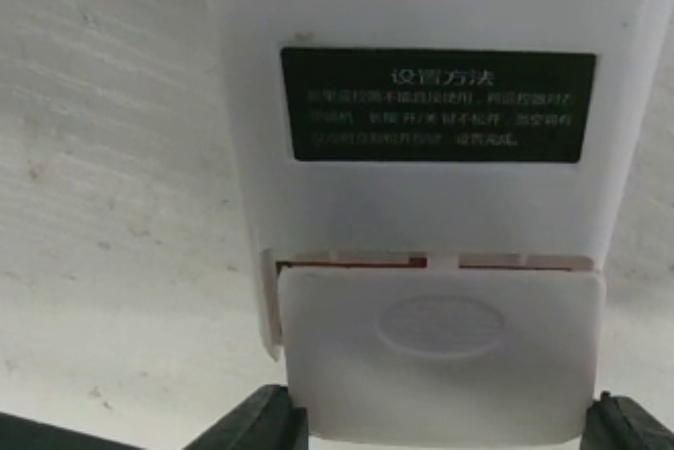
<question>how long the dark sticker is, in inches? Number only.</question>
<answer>1.5</answer>
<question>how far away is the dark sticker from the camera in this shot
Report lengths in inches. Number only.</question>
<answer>4.3</answer>
